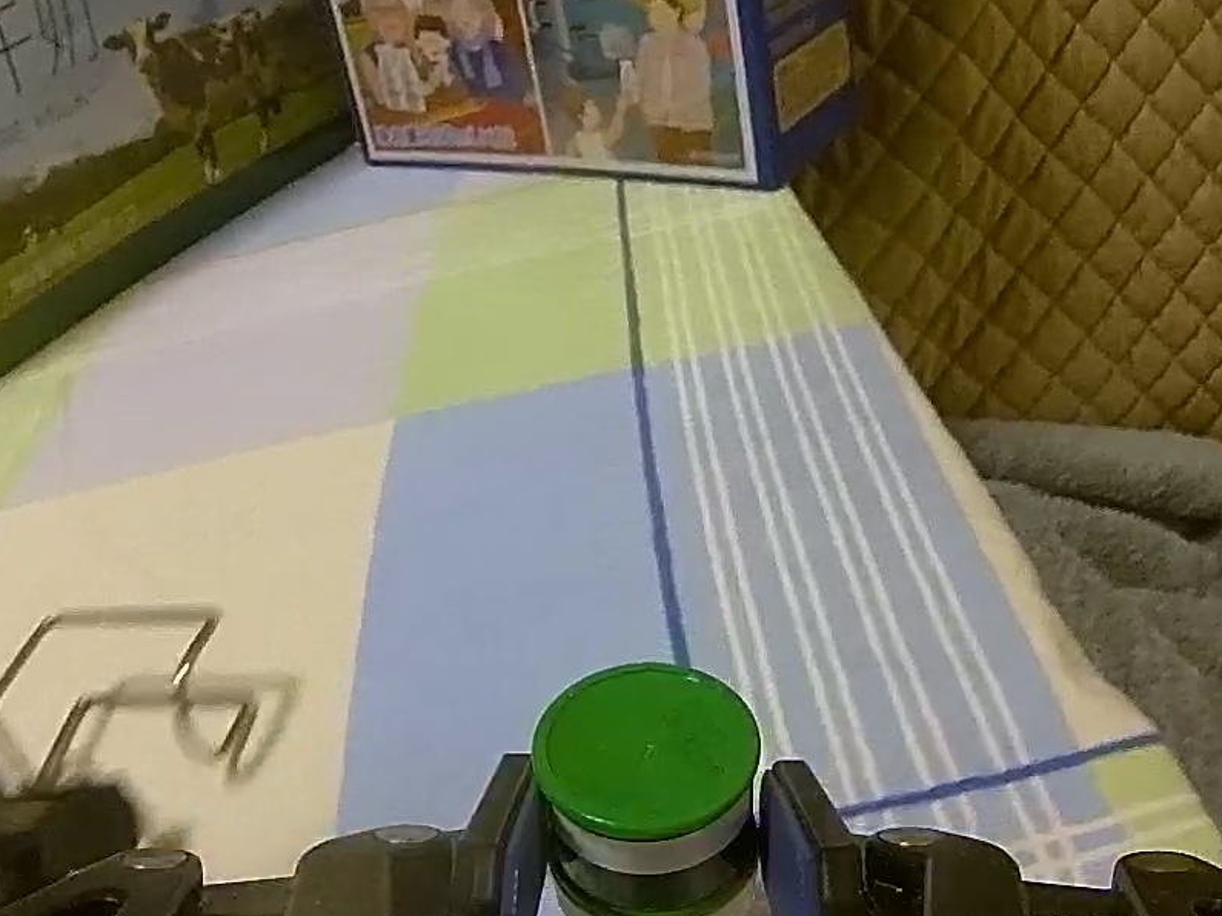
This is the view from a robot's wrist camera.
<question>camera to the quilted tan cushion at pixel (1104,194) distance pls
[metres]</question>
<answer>approx. 0.563 m</answer>
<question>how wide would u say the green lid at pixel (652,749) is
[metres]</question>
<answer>approx. 0.027 m</answer>
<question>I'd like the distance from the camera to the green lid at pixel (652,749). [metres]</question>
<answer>approx. 0.133 m</answer>
